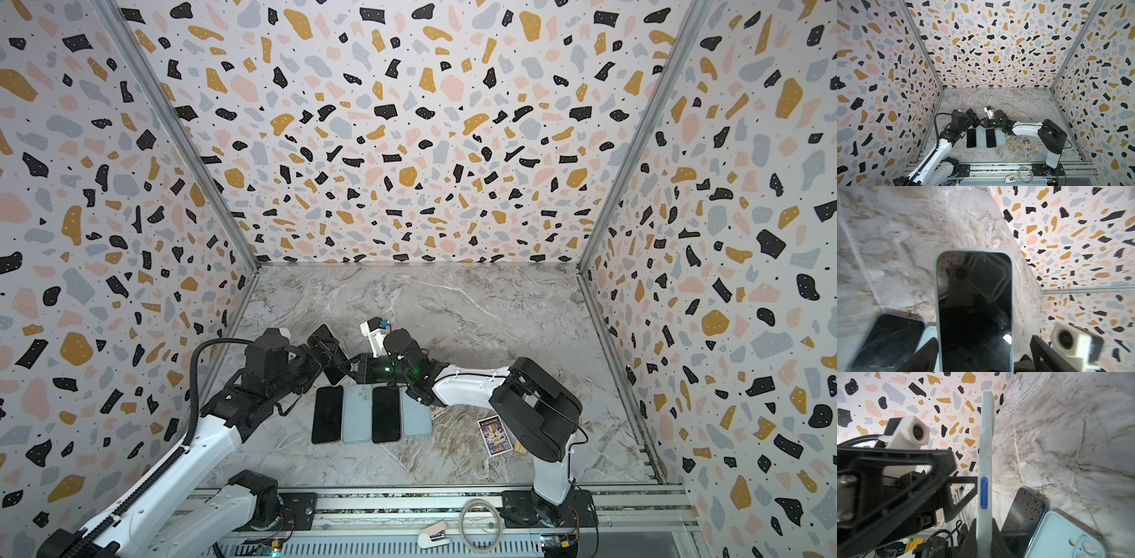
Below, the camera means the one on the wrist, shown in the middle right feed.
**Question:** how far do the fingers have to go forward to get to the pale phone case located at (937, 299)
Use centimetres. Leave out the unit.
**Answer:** 1.1

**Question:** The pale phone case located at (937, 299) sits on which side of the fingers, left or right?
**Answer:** left

